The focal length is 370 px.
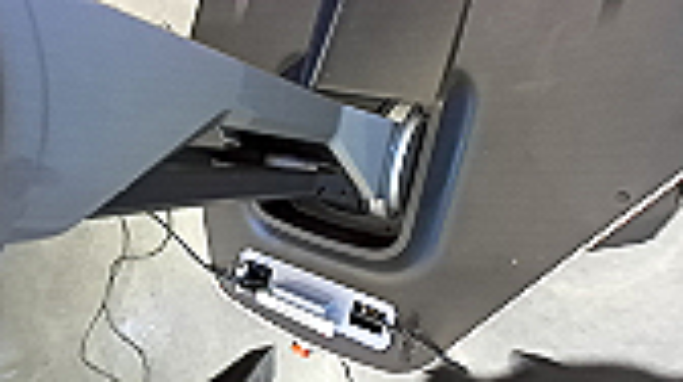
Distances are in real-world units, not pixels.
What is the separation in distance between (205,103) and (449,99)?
0.879ft

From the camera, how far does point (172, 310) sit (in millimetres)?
1078

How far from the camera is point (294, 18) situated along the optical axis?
1.633 ft

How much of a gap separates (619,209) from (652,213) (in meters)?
0.04

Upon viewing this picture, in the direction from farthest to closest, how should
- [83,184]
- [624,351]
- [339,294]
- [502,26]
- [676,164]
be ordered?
[624,351] > [339,294] > [502,26] > [676,164] > [83,184]

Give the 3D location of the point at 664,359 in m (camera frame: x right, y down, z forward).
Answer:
(0.485, 0.254, 0.548)

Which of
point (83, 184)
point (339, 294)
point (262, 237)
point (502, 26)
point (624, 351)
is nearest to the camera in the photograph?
point (83, 184)

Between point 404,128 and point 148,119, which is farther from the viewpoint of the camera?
point 404,128

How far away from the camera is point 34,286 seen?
1409mm

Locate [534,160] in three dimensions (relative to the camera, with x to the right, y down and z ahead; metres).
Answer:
(0.189, -0.030, 0.358)

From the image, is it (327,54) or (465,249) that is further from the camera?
(327,54)

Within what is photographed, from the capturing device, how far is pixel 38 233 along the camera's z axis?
0.421 feet

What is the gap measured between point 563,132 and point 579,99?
3.4cm

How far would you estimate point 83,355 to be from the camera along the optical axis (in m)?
1.29

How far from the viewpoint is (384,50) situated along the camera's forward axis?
1.552ft

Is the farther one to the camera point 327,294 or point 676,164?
point 327,294

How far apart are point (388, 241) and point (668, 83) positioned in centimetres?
29.8

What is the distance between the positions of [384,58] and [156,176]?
366 mm

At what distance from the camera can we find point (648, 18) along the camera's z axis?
333mm

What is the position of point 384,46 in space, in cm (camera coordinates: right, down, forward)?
(5.6, -18.7, 47.4)

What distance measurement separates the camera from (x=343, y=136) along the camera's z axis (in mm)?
293

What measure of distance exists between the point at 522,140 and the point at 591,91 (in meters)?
0.07

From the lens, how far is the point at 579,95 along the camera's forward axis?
35.0 centimetres
